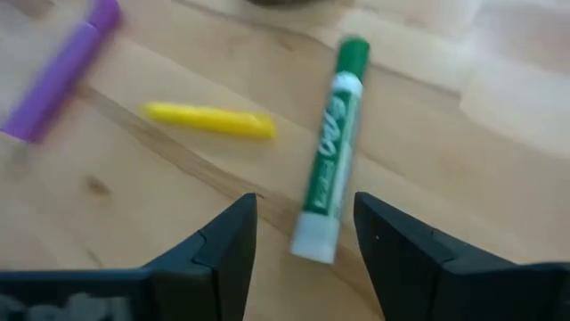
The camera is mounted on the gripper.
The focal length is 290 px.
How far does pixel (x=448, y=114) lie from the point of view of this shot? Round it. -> 15 centimetres
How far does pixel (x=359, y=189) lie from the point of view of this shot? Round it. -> 14 centimetres
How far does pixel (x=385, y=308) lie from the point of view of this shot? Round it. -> 8 centimetres
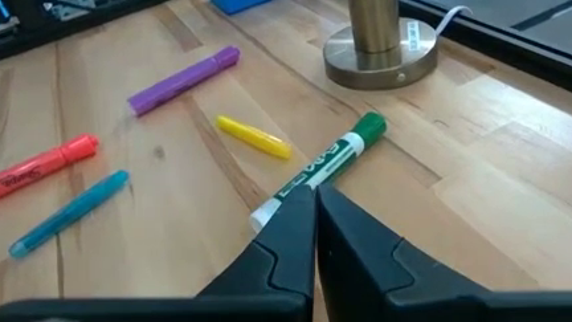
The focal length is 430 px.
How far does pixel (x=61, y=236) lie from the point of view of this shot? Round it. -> 29 centimetres
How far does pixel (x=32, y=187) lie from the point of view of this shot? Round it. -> 34 centimetres
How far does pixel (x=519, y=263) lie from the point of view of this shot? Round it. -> 22 centimetres
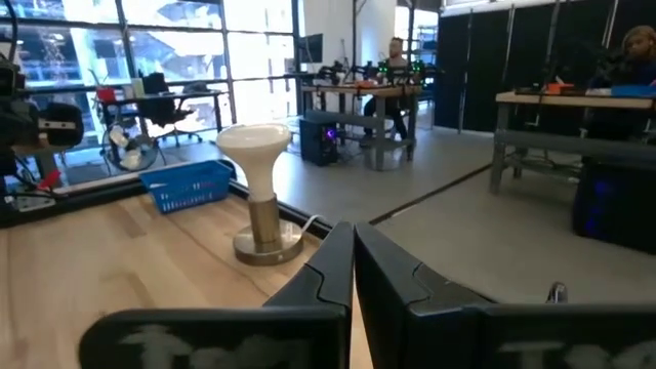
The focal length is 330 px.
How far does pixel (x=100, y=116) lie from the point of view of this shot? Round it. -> 364 centimetres
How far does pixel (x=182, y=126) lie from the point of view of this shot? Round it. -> 443 centimetres
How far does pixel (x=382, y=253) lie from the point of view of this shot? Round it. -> 8 centimetres
